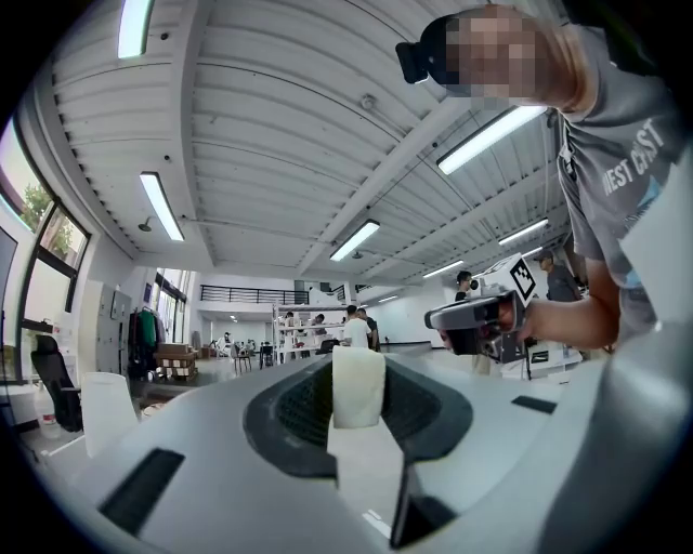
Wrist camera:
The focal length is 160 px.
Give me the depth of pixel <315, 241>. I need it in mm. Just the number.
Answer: 2680
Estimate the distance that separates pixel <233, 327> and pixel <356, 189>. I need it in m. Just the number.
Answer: 7.578
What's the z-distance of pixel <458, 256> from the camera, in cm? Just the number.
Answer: 442.6
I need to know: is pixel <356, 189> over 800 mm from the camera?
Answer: yes
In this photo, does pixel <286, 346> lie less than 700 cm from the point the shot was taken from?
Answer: yes
